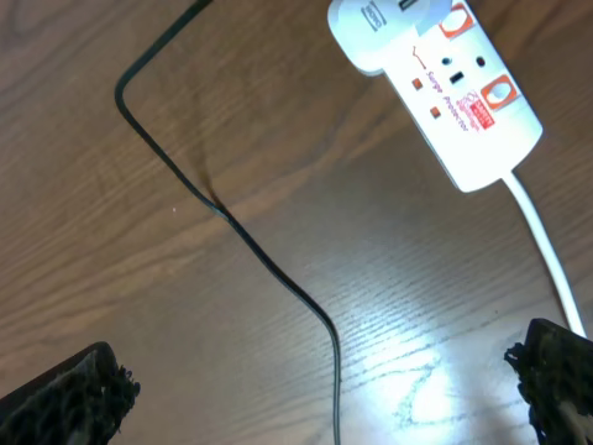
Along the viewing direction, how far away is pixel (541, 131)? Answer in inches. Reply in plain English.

In camera coordinates, pixel (541, 131) has a depth of 10.7 in.

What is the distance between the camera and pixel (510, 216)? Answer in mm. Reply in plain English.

The distance from the camera to pixel (510, 216) is 288 mm.

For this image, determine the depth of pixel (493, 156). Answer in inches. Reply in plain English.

Measured from the camera, pixel (493, 156) is 10.1 in away.

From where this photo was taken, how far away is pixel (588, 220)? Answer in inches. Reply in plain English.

Along the camera's viewing axis, pixel (588, 220) is 10.9 in out.

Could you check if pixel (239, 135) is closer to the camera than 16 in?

Yes.

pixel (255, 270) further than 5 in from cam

Yes.

